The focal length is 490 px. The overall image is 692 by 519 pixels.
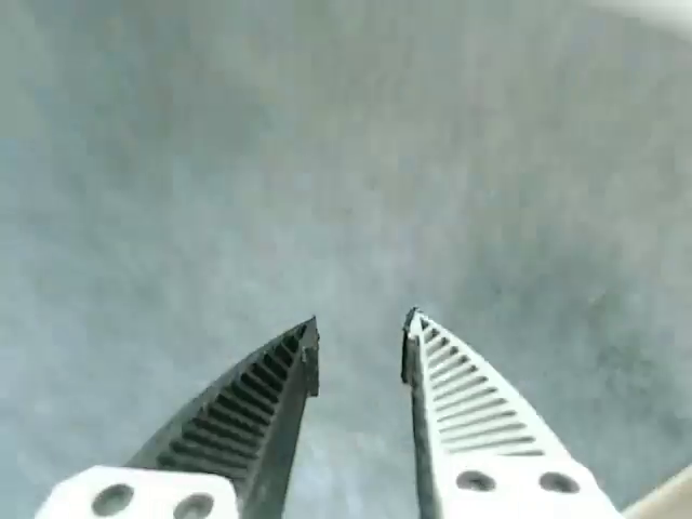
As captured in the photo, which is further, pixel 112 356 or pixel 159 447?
pixel 112 356

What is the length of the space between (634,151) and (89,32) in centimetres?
31.2

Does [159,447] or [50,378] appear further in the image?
[50,378]

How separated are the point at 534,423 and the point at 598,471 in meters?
0.199

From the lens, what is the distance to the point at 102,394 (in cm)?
26.1

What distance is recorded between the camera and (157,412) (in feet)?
0.849

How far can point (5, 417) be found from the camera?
262mm

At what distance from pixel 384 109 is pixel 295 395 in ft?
0.651

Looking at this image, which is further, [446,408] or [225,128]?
[225,128]

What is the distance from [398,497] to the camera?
248mm

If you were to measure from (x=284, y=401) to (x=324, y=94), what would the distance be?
8.26 inches

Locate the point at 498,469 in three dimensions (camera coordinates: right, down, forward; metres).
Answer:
(0.024, 0.032, 0.076)

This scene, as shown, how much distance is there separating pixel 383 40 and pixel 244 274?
5.98 inches

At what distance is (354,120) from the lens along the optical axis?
27.2cm

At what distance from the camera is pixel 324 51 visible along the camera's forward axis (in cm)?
27.5

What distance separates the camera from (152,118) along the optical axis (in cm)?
27.5

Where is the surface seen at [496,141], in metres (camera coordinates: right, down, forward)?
(0.083, -0.066, 0.269)

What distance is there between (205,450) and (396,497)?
190 millimetres

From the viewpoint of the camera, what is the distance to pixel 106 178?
273 mm

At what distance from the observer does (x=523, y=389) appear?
25.3 cm

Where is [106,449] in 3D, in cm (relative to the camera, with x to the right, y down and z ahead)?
(-12.6, 9.9, 25.7)
